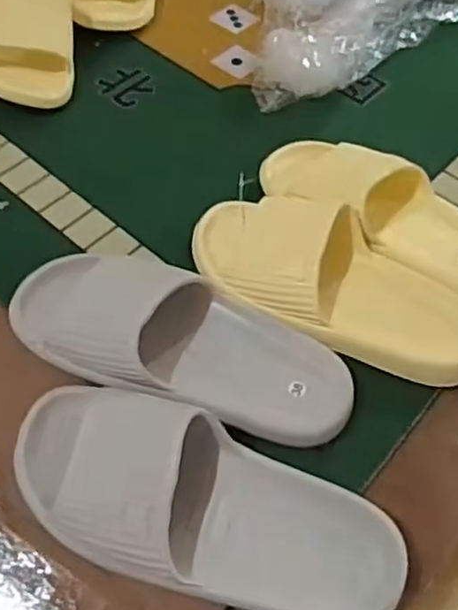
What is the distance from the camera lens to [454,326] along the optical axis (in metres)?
0.53

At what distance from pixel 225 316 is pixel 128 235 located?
12.9 cm

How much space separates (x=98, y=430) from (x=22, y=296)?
13.4 cm

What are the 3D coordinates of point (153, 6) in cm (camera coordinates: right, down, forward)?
(-8.7, -34.2, 76.3)

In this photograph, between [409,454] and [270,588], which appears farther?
[409,454]

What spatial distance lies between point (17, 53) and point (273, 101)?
259mm

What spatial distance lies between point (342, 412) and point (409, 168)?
0.22 m

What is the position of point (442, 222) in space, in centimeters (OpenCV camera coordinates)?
(18.5, -7.2, 58.8)

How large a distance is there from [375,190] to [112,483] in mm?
309

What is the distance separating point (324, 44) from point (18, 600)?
20.99 inches

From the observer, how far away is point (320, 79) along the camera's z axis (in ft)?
2.20

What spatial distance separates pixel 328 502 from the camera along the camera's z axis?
0.46 metres

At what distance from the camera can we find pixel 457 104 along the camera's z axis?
0.71 meters

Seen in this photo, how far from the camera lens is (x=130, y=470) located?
0.43 metres

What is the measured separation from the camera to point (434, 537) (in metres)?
0.46

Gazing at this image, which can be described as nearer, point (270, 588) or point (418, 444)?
point (270, 588)

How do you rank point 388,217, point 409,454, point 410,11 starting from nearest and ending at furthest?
point 409,454 → point 388,217 → point 410,11

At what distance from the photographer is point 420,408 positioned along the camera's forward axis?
508 millimetres

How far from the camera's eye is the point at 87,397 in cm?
46.4

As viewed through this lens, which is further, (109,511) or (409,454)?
(409,454)

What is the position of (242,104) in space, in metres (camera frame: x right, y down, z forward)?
(0.014, -0.208, 0.699)

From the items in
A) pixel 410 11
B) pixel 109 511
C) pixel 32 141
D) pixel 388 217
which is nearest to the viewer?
pixel 109 511

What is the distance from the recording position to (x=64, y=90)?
2.214 feet
